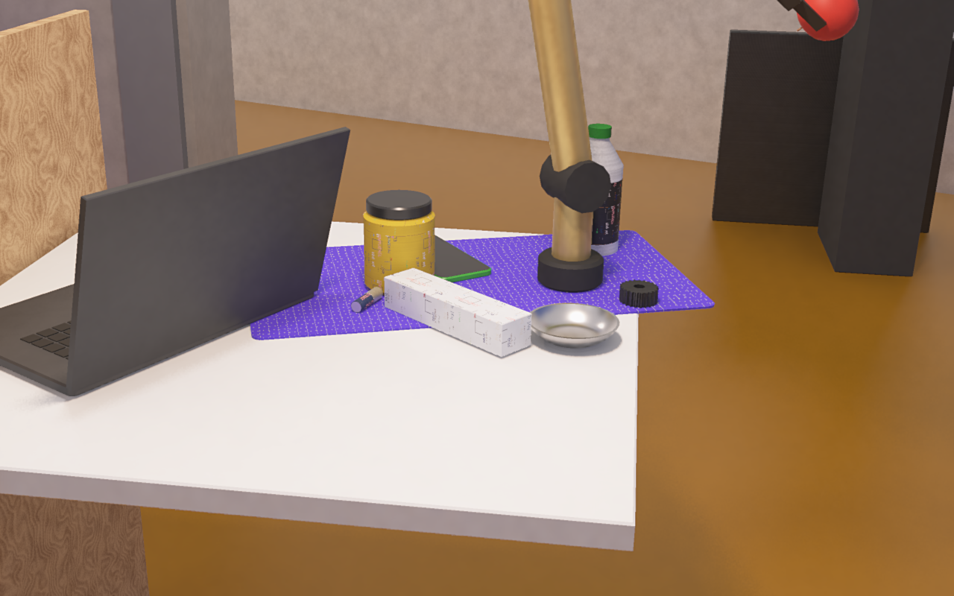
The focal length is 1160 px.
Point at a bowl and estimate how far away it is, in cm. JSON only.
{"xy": [573, 324], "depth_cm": 128.3}
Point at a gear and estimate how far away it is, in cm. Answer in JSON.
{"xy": [638, 293], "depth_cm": 133.4}
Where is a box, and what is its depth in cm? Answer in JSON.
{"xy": [458, 311], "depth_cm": 123.5}
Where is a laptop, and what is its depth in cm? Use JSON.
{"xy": [180, 264], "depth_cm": 113.0}
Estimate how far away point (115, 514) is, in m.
1.769
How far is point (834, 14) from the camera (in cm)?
138.6
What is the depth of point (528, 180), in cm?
432.0
